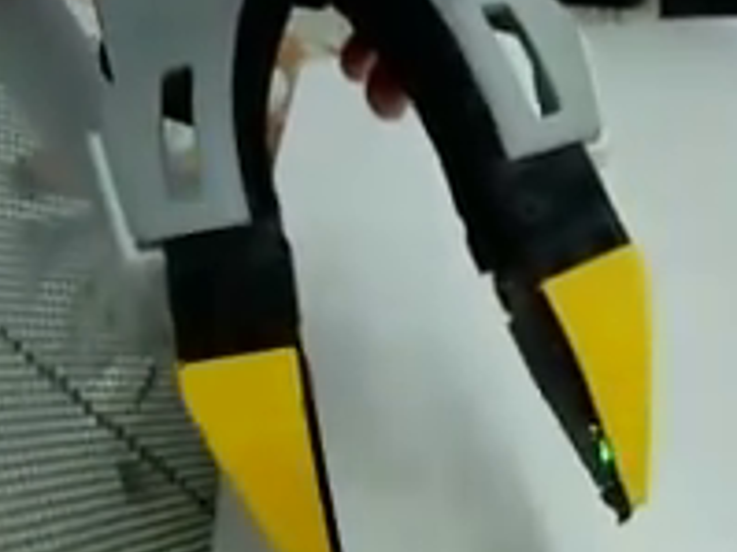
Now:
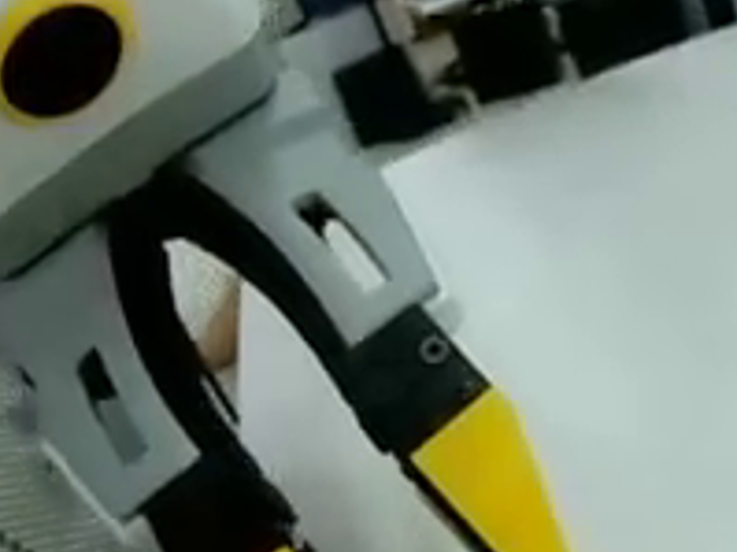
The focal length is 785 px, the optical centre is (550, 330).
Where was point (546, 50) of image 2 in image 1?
out of view
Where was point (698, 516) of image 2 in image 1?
[719, 493]
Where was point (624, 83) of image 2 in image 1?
[728, 36]
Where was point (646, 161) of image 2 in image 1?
[736, 120]
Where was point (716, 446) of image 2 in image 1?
out of view
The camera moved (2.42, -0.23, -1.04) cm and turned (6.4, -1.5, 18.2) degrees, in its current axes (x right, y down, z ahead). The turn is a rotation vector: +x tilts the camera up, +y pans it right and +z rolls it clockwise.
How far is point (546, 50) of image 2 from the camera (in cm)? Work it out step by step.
Match in image 1: out of view, so can't triangulate
Depth by eye ≈ 259.6 cm
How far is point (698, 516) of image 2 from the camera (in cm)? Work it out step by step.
Match in image 1: (719, 493)
Lens distortion: small
Without the rotation = (719, 493) rotated by (-6.4, 1.5, -18.2) degrees = (803, 520)
Parallax in x = 803 - 698 = 105 px
Pixels from centre = 803 - 550 = 253 px
Depth = (focal length · move right - pixels from centre · move ahead) / parallax = (785 · 2.42 - 253 · (-1.04)) / 105 = (1899.7 - (-263.12)) / 105 = 2162.82 / 105 = 20.6 cm
